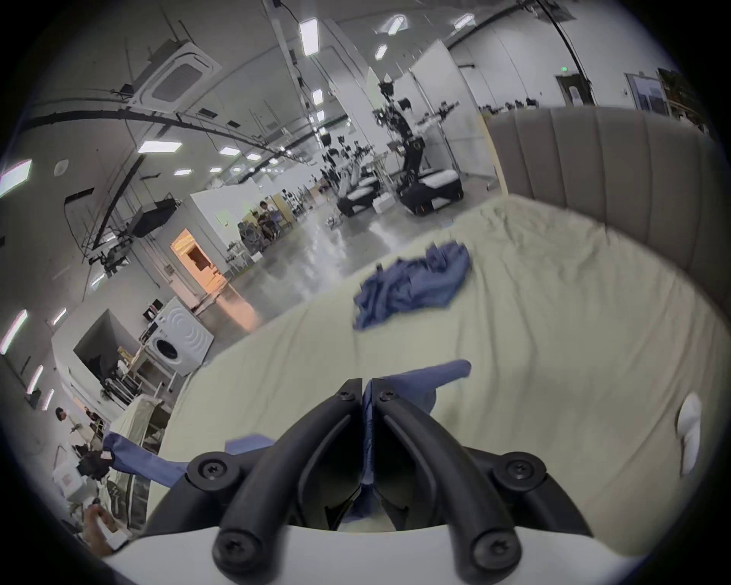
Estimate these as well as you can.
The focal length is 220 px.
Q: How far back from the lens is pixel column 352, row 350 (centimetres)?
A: 52.7 centimetres
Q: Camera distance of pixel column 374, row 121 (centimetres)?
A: 441.4 centimetres
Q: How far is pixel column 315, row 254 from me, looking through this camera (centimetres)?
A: 314.8 centimetres
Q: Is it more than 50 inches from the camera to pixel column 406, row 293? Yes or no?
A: no
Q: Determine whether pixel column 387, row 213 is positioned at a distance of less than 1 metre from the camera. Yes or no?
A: no
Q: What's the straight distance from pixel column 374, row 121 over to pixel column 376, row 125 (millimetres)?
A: 122 millimetres
